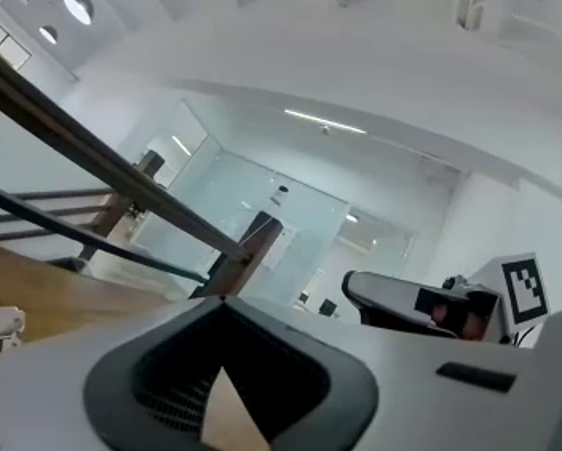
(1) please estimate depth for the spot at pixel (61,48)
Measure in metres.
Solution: Measured from the camera, the spot at pixel (61,48) is 3.4 metres away.
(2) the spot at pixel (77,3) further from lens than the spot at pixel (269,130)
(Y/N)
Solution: N
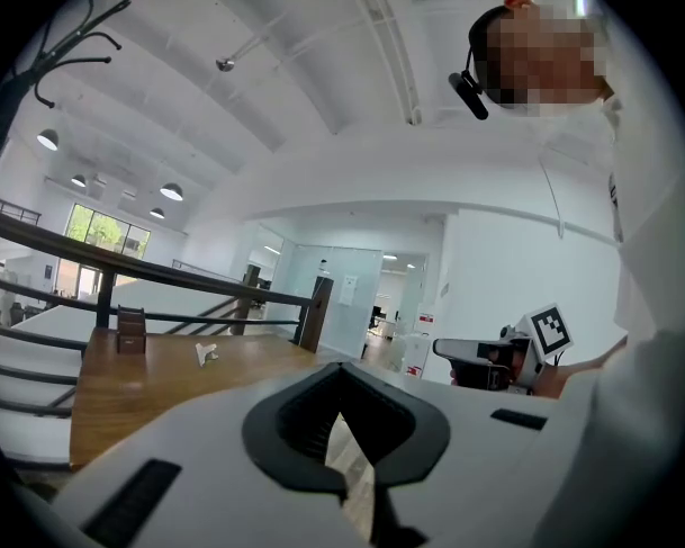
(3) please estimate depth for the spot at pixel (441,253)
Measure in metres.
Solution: Measured from the camera, the spot at pixel (441,253) is 3.2 metres away.
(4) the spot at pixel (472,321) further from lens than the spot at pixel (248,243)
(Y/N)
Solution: N
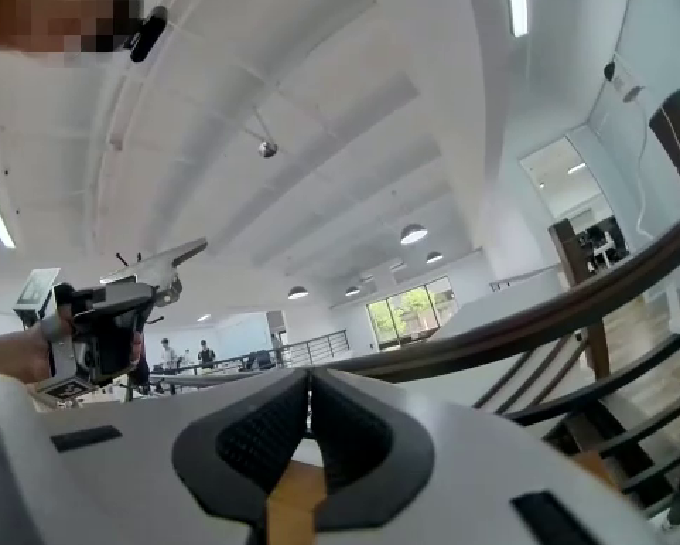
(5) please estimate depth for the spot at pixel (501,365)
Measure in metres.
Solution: Measured from the camera, the spot at pixel (501,365) is 1.6 metres away.
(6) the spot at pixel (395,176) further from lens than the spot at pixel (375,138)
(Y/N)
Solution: Y
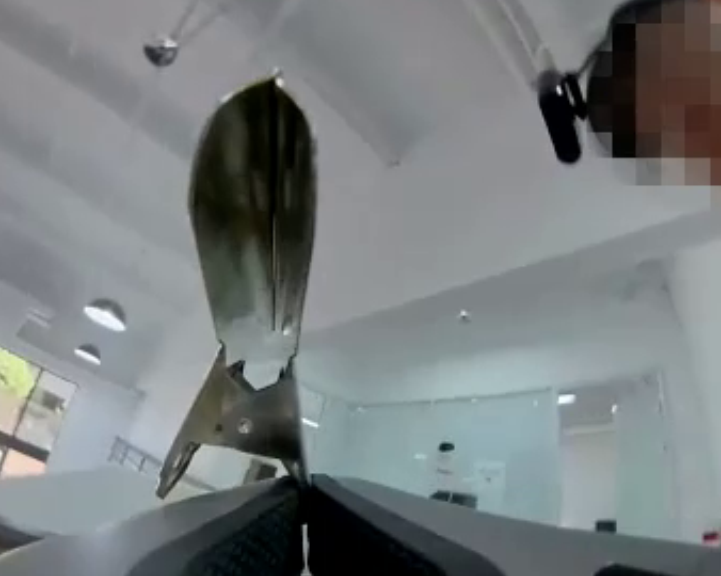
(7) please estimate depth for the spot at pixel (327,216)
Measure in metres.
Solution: Measured from the camera, the spot at pixel (327,216) is 3.0 metres away.
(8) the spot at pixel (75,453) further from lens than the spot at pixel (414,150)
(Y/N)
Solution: Y
